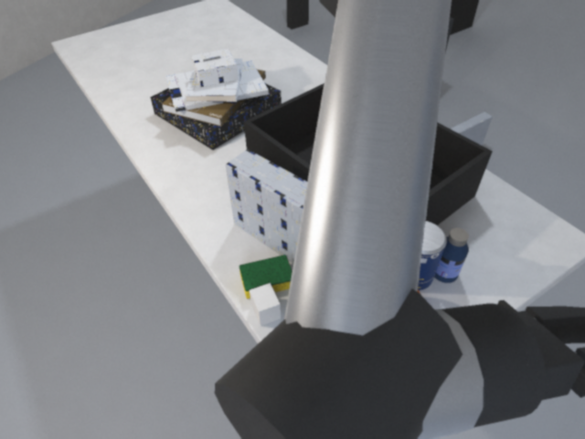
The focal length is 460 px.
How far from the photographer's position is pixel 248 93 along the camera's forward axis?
111.4 centimetres

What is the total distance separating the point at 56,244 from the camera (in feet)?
6.683

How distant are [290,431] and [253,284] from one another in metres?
0.594

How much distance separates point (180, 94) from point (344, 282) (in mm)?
980

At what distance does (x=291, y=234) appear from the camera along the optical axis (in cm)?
80.6

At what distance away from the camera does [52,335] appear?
1.726 metres

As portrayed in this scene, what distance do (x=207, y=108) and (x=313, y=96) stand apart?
10.07 inches

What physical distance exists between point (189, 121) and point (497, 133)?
6.659ft

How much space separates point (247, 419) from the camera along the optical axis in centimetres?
23.9

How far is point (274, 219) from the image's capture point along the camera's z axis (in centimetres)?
81.5

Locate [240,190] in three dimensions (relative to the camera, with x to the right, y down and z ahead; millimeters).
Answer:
(-94, -52, 835)

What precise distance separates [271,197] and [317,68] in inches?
28.48

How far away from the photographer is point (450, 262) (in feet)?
2.589

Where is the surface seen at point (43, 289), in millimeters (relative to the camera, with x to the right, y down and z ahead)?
(-1027, 288, 1870)

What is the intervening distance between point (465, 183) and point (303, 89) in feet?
1.882

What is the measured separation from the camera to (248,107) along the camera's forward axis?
3.711 ft

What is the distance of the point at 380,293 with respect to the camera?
24.4cm

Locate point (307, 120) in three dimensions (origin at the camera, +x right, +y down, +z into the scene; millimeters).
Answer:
(36, -236, 1096)
